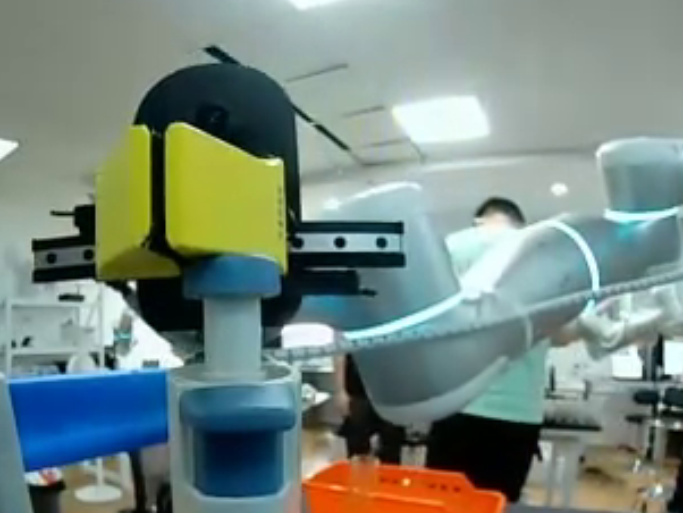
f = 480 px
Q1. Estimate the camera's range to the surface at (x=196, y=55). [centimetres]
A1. The depth is 248.8 cm.

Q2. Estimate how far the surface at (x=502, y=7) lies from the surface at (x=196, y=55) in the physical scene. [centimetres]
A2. About 164.3 cm, straight-line.

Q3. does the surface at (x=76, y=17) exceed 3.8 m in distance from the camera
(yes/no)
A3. no

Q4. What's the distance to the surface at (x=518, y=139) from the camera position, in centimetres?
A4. I'd say 365.4 cm.

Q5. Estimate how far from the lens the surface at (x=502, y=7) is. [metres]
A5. Maybe 2.111 m.

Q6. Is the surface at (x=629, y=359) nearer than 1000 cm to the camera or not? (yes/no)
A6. yes

